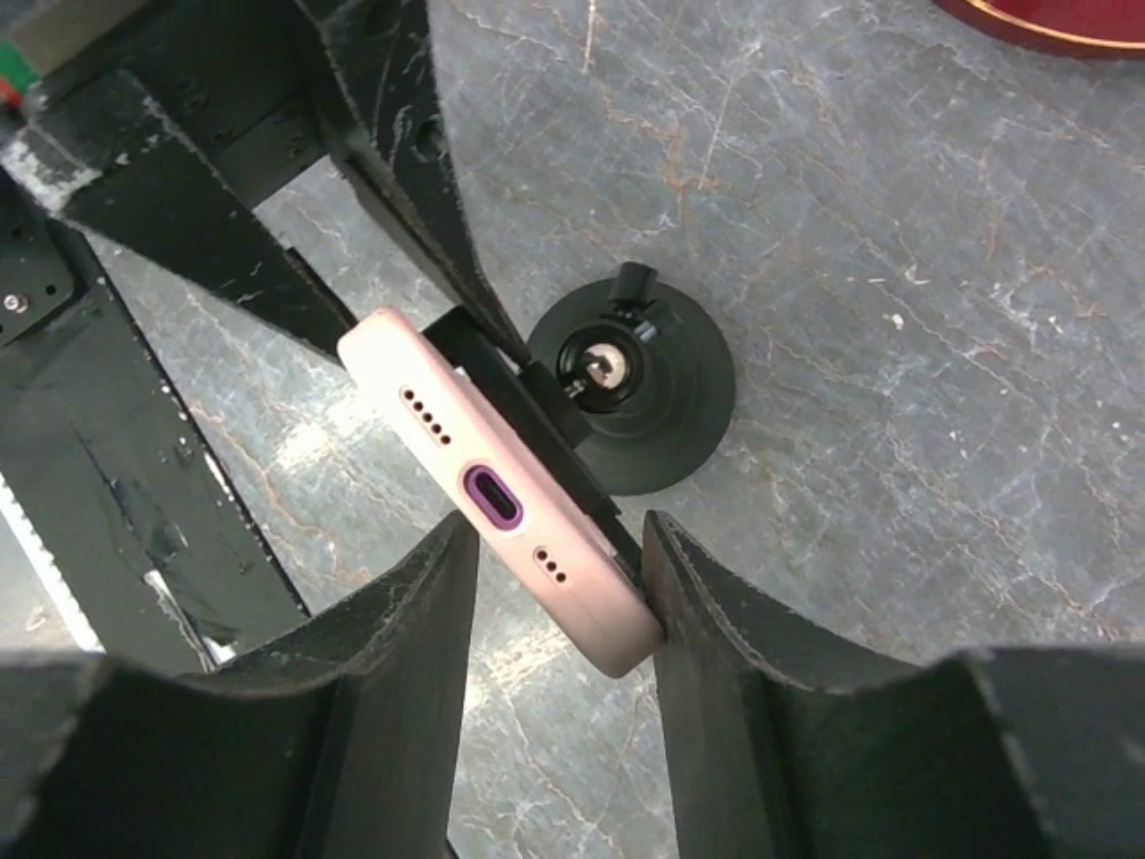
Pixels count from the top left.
How wide is the phone at (x=458, y=437), for grasping purposes? [centimetres]
=> 1.5 cm
distance camera the black stand at (x=666, y=425)
[centimetres]
=> 36.3 cm
Find the distance between the phone at (x=458, y=437) and the camera. [centimetres]
=> 10.9 cm
What's the physical length of the phone at (x=458, y=437)? [centimetres]
=> 7.3 cm
